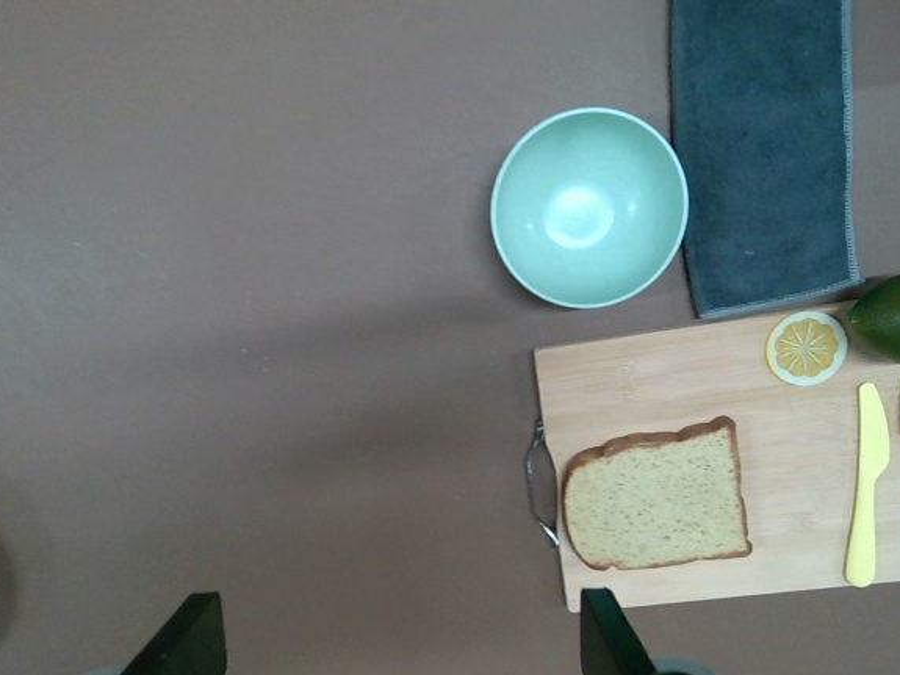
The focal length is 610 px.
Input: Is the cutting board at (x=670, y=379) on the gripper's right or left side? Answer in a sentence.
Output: Aligning the TCP with the cutting board at (x=670, y=379) requires a shift to the right.
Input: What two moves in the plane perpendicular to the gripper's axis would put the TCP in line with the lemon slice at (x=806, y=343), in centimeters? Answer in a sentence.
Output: In gripper coordinates, pointing the fingers straight at the lemon slice at (x=806, y=343) calls for a shift of 29.1 centimeters right and 5.1 centimeters up.
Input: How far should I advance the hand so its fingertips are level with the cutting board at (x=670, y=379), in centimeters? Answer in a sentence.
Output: The forward distance from the fingertips along the gripper's pointing direction to the cutting board at (x=670, y=379) is 31.6 centimeters.
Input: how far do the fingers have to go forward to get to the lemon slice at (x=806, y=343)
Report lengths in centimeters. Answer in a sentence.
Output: In the gripper's forward direction, the gap from the tips to the lemon slice at (x=806, y=343) measures 30.0 centimeters.
